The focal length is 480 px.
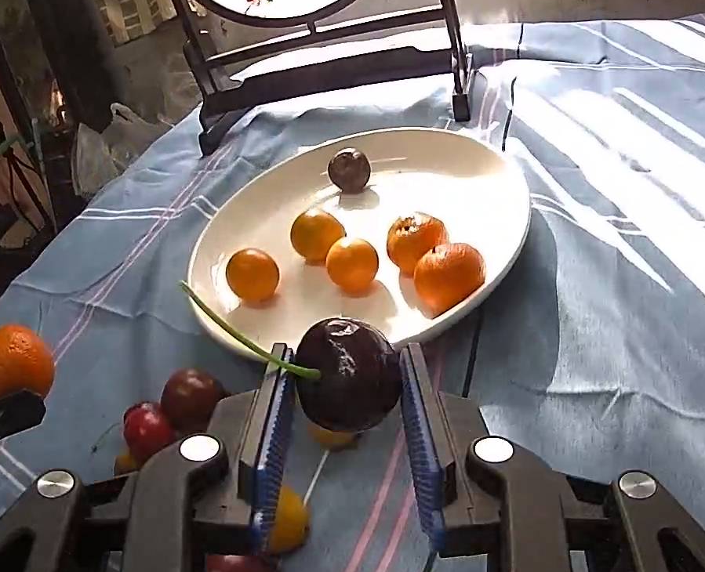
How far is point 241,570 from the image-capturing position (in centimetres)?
18.1

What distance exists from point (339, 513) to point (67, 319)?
34.1 centimetres

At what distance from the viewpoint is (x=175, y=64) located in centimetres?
127.2

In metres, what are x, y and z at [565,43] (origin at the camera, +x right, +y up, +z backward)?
(0.300, 0.331, -0.565)

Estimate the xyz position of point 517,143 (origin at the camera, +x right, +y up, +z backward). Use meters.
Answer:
(0.154, 0.130, -0.415)

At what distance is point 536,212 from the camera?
32.4cm

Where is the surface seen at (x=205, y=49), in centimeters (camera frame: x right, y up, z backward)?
(-20.6, 32.4, -59.0)

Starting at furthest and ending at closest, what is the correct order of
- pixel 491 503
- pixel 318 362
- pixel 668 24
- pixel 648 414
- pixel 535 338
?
pixel 668 24 > pixel 535 338 > pixel 648 414 > pixel 318 362 > pixel 491 503

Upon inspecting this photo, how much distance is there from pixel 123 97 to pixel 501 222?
1.684 meters

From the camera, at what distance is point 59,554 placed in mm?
53

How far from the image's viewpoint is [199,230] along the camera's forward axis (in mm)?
448

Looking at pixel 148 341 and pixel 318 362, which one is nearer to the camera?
pixel 318 362

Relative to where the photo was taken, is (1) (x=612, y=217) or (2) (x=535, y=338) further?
(1) (x=612, y=217)

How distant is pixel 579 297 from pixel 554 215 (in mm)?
85

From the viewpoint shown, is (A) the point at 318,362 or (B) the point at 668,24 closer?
(A) the point at 318,362

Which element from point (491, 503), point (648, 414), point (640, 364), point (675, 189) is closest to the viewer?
point (491, 503)

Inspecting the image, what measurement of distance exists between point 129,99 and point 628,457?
1.813 m

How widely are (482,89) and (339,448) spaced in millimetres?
449

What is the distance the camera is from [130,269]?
1.439 ft

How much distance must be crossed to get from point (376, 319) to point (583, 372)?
0.431 feet

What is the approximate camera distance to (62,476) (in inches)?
2.71

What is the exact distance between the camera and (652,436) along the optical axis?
7.37 inches

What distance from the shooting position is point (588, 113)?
42.3 cm
